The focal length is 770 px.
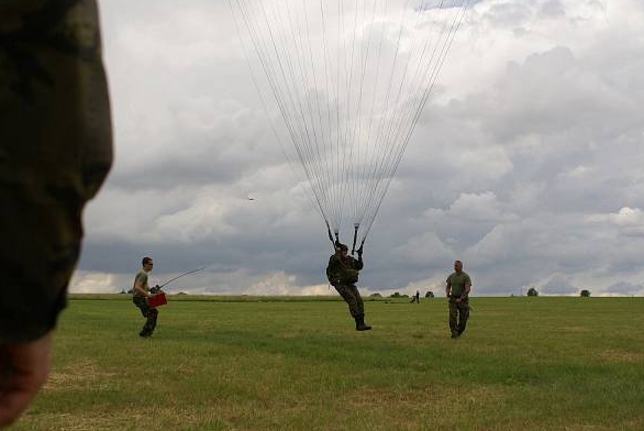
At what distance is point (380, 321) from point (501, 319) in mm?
7118

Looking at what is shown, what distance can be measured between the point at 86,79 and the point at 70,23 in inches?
3.6

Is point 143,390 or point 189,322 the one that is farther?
point 189,322

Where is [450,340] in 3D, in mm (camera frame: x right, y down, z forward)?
(4083, 3982, 24480)

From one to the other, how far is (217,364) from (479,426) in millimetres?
8003

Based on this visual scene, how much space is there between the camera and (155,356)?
59.8 ft

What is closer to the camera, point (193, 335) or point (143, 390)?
point (143, 390)

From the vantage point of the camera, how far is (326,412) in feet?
34.3

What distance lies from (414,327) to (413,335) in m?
6.32

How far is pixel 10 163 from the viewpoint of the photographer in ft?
3.83

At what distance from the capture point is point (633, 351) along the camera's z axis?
67.6 ft

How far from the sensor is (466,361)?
1763 cm

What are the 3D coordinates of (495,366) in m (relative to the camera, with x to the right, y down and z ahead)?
(3.67, 3.20, 16.26)

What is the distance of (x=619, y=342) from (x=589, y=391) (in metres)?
12.1

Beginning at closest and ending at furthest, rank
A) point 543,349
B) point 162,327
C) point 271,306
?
point 543,349 → point 162,327 → point 271,306

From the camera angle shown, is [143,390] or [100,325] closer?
[143,390]

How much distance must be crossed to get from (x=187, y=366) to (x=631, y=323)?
2599 centimetres

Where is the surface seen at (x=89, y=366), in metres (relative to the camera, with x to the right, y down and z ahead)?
(-4.99, 3.25, 16.45)

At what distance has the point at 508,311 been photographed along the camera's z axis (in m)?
54.2

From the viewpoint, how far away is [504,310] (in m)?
56.8

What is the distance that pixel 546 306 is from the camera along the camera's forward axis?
68370mm

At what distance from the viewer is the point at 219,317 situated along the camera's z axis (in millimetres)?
42490

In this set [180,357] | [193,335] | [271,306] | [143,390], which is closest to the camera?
[143,390]
